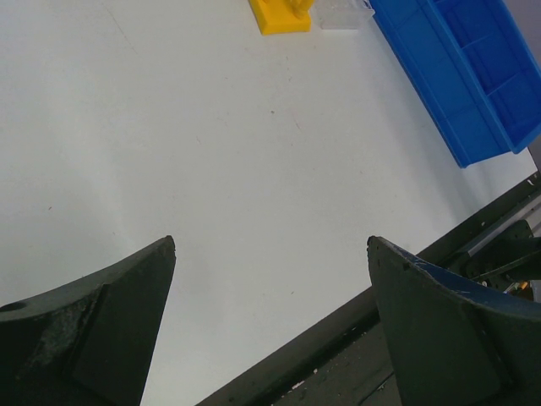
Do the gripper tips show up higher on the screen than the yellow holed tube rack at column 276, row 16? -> No.
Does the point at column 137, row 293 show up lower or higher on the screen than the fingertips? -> Lower.
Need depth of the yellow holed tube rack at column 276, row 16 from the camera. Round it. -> 17in.
